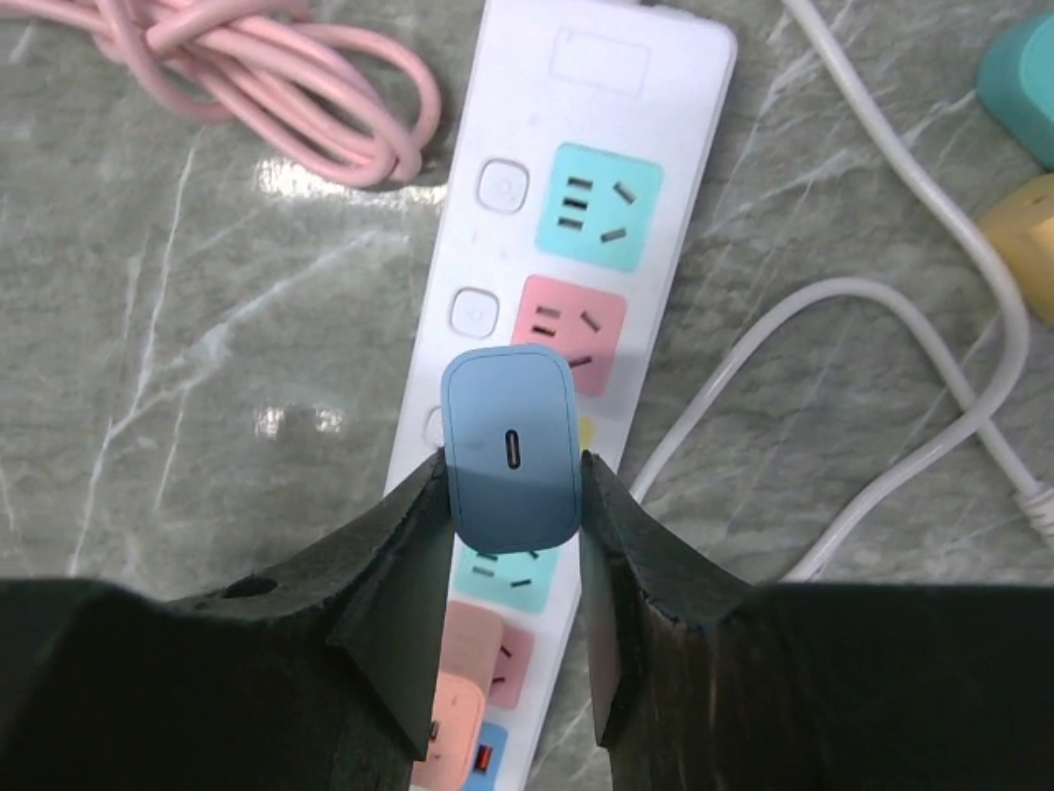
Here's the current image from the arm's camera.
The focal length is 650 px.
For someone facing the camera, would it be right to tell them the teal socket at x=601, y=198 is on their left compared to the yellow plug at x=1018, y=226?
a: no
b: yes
a
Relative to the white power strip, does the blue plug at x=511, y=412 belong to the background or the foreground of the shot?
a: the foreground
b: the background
a
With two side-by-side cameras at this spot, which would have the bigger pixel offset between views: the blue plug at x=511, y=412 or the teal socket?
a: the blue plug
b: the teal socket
a
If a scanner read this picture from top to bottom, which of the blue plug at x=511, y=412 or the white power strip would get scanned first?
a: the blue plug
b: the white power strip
b
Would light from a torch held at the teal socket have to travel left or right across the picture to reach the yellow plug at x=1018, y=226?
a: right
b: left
a
